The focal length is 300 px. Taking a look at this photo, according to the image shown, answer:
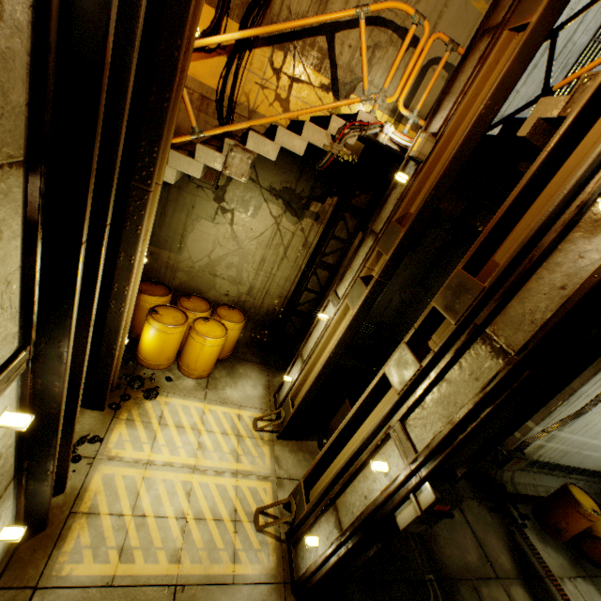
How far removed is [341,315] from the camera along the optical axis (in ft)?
17.8

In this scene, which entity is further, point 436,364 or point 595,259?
point 436,364

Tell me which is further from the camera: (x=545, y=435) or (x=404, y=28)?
(x=545, y=435)

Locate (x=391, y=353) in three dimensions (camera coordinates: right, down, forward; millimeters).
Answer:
(2893, 1694, 9594)

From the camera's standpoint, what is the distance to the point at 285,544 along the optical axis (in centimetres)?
473

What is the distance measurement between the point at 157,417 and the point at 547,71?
26.5ft

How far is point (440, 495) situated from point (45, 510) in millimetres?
4437

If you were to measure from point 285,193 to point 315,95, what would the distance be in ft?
6.63

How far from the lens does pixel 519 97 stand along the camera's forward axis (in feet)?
21.9

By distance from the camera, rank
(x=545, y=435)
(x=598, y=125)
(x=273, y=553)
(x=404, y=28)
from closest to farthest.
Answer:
(x=598, y=125) → (x=273, y=553) → (x=404, y=28) → (x=545, y=435)

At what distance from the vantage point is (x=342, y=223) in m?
7.00

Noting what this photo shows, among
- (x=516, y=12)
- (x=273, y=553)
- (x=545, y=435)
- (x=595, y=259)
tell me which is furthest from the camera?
(x=545, y=435)

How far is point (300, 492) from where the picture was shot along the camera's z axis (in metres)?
4.77

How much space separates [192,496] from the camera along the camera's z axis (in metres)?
4.73

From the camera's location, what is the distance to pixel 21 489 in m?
3.04

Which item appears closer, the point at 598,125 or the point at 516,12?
the point at 598,125

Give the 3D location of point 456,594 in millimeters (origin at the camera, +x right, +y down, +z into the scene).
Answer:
(2707, 5097, 5203)

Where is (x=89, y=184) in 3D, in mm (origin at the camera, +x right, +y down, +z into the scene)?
(-1333, -733, 1899)

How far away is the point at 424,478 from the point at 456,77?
5.30m

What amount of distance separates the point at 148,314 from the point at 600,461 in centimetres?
1292

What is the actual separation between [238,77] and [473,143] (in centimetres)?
448

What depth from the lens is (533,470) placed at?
8477 millimetres

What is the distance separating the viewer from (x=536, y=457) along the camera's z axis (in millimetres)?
8094
